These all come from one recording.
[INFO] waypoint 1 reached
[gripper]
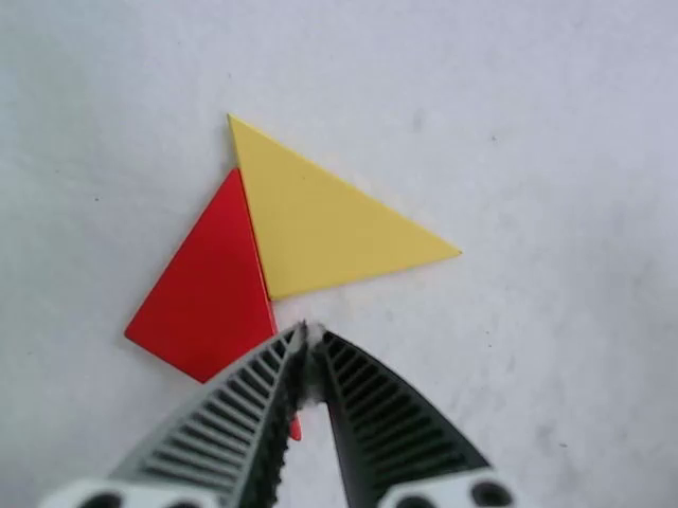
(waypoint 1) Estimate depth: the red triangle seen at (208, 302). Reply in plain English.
Approximately 15.9 centimetres.

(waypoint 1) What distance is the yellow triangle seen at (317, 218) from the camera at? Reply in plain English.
About 15.6 centimetres.

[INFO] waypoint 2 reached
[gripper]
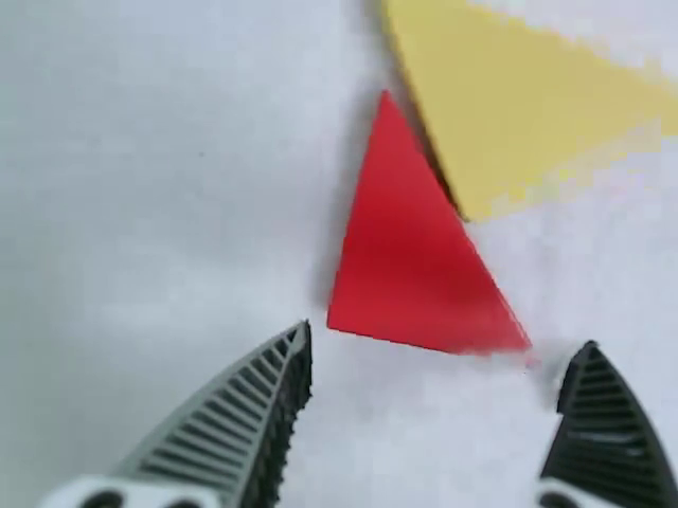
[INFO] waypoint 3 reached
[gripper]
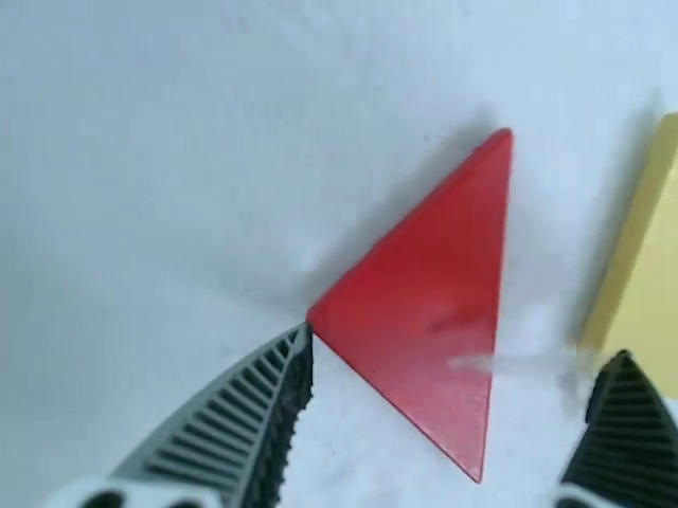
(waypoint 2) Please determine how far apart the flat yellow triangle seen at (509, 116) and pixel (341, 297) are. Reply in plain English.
Best guess: 6.0 centimetres.

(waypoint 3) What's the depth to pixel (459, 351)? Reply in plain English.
The camera is 12.3 centimetres from pixel (459, 351).

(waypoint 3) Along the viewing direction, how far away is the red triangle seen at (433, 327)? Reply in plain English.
12.0 centimetres from the camera.

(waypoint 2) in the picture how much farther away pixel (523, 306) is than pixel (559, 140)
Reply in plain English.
2.4 centimetres behind.

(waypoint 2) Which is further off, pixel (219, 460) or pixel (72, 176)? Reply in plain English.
The more distant is pixel (72, 176).

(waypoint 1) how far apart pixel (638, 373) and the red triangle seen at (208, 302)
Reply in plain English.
They're about 14.3 centimetres apart.

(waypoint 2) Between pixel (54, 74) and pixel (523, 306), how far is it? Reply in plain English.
Close to 13.8 centimetres.

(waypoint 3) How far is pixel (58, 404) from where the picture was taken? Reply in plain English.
Approximately 13.0 centimetres.

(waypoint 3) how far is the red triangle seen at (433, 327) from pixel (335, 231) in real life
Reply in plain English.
Looks like 3.5 centimetres.

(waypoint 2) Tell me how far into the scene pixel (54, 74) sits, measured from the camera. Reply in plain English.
It's roughly 11.8 centimetres from the lens.

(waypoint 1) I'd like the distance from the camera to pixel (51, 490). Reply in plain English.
Close to 15.8 centimetres.

